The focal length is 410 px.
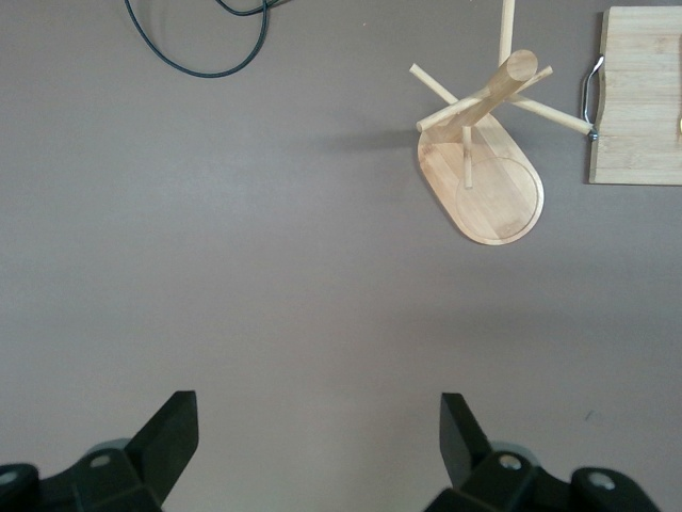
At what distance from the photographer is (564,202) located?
61.1 centimetres

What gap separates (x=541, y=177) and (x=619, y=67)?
178 millimetres

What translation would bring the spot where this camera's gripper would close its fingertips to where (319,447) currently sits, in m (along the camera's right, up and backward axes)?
(-0.031, -0.242, -0.506)

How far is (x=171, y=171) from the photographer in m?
0.64

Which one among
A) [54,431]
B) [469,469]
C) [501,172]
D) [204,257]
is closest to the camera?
[469,469]

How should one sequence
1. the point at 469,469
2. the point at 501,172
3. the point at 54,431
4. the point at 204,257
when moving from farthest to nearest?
1. the point at 54,431
2. the point at 204,257
3. the point at 501,172
4. the point at 469,469

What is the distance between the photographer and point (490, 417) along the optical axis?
25.59 inches

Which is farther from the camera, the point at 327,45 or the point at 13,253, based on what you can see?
the point at 13,253

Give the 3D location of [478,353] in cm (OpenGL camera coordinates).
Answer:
(20.9, -14.4, -64.1)

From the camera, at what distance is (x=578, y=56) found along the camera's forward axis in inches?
23.22

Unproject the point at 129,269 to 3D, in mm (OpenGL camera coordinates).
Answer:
(-343, -14, -655)

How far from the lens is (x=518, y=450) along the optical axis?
0.65 meters

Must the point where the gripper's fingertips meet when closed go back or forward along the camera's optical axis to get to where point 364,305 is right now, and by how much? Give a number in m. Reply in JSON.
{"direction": "forward", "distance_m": 0.478}

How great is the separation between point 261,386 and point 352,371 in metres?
0.15

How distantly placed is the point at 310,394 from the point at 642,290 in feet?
1.75

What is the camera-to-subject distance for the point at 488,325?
0.64 m

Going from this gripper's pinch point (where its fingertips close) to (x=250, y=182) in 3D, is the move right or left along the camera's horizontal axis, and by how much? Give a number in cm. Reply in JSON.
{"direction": "left", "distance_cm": 13.3}

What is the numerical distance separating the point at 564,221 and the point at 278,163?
438 mm

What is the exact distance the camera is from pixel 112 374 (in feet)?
2.21

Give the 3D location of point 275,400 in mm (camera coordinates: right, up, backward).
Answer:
(-111, -226, -665)

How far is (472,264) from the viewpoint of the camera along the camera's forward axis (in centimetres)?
62.7

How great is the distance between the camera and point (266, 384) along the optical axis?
0.66 meters

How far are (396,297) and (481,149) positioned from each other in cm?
25.1

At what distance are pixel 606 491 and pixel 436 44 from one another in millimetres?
630

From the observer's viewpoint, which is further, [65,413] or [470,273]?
[65,413]

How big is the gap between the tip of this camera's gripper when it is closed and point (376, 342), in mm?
491

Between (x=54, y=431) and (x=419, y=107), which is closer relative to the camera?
(x=419, y=107)
